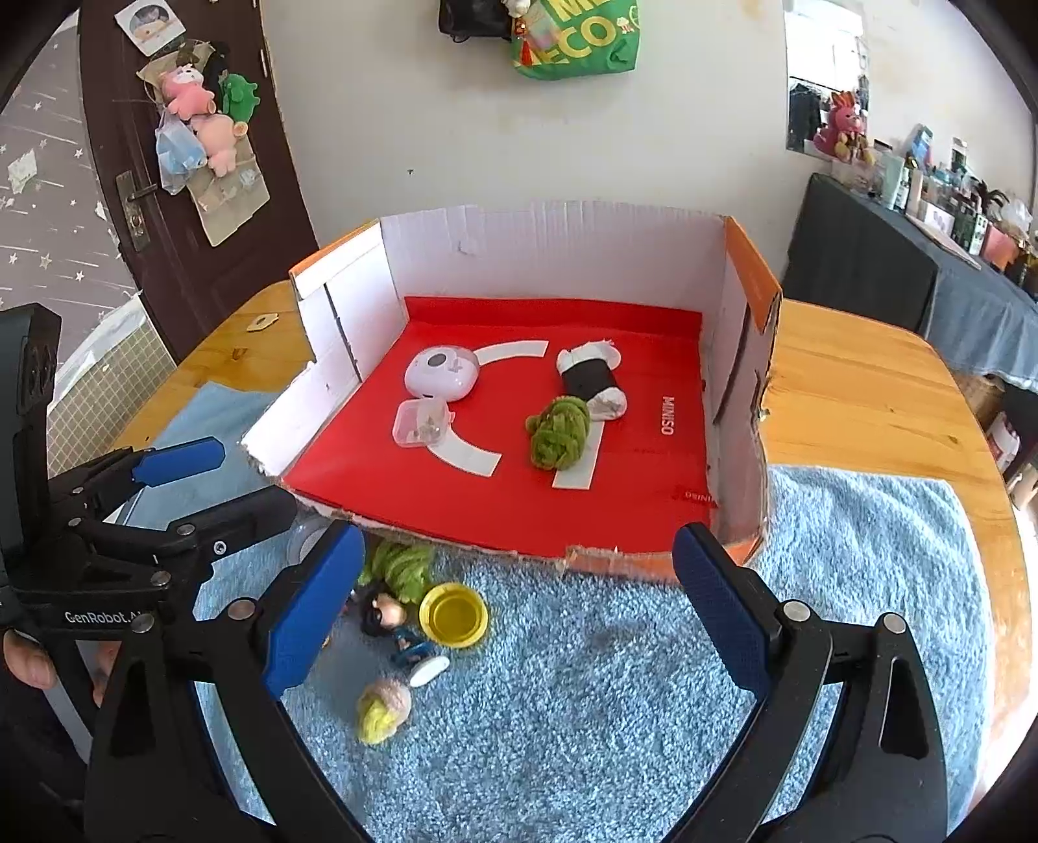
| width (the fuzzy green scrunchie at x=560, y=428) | 0.032m. |
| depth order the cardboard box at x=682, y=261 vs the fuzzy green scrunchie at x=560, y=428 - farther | The cardboard box. |
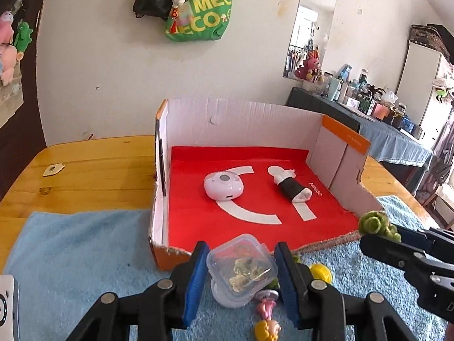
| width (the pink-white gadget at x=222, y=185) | 0.051m. |
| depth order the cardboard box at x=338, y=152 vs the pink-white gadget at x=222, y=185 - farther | The cardboard box. |
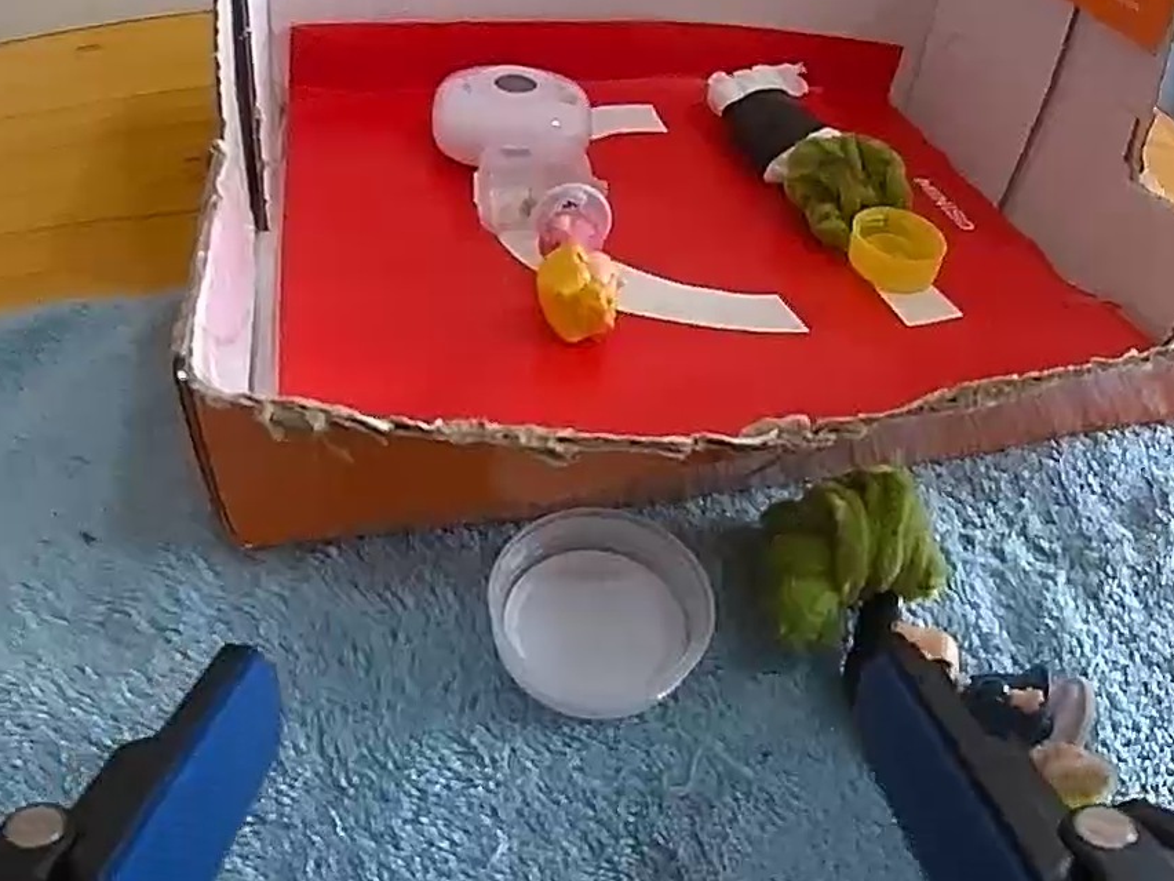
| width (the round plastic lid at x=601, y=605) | 0.041m. |
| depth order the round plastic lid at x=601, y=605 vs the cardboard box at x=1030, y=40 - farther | The cardboard box. |
